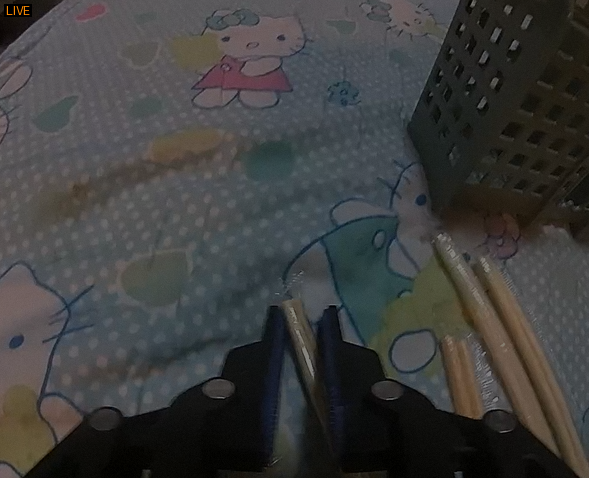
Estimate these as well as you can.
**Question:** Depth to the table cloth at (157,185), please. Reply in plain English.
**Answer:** It's 14.1 cm away.

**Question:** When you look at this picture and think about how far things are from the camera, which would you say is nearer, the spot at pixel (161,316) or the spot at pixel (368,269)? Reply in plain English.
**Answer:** That's the spot at pixel (161,316).

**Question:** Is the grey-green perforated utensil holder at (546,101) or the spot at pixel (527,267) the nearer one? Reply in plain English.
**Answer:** The nearer one is the grey-green perforated utensil holder at (546,101).

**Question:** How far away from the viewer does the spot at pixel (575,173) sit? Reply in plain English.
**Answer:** The camera is 13.7 cm from the spot at pixel (575,173).

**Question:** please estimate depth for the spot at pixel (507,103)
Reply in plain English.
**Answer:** Somewhere near 10.9 cm.

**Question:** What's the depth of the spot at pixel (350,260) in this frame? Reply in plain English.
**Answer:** Close to 13.8 cm.

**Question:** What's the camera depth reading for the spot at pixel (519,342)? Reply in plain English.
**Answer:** Maybe 13.1 cm.

